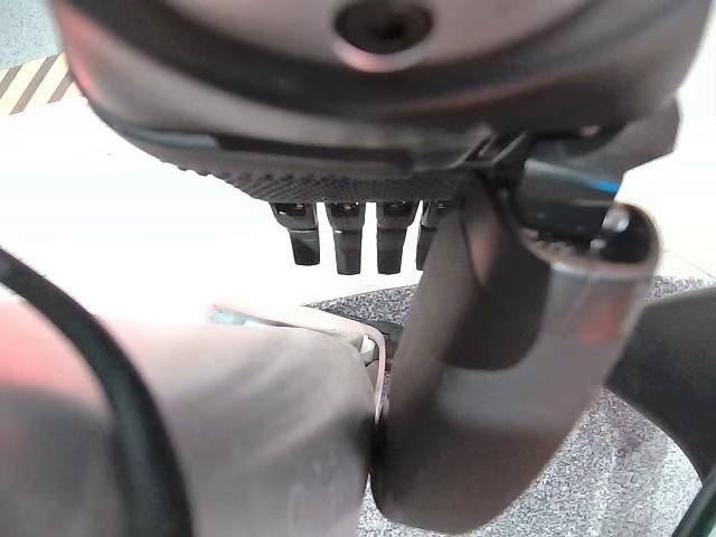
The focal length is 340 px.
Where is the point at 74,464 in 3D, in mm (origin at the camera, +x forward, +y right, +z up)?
(57, -50, -30)

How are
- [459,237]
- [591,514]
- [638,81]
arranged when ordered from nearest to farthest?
[638,81] < [459,237] < [591,514]

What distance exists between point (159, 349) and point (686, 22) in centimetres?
11.5

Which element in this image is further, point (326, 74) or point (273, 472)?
point (273, 472)

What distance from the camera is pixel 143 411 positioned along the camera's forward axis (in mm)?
70

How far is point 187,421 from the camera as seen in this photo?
0.251 feet

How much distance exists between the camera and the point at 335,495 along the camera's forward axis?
105 mm

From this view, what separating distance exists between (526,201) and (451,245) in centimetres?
1.8

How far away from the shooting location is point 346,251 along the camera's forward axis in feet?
0.57

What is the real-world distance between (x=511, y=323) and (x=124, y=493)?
0.07 m

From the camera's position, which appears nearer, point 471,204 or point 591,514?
point 471,204

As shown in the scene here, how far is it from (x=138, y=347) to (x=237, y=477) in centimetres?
3.9

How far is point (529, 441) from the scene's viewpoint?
8.0 centimetres

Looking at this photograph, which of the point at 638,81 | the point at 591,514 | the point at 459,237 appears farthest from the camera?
the point at 591,514

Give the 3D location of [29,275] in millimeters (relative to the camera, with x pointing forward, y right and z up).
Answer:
(74, -75, 2)

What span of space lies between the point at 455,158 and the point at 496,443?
6.5 centimetres

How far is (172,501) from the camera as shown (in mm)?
65

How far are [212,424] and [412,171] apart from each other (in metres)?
0.07

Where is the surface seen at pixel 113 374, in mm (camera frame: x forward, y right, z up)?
(70, -54, -19)

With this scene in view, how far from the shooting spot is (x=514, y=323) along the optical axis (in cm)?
6.0

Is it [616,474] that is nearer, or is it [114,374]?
[114,374]

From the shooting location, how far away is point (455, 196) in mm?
73

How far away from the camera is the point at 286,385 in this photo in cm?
10.8
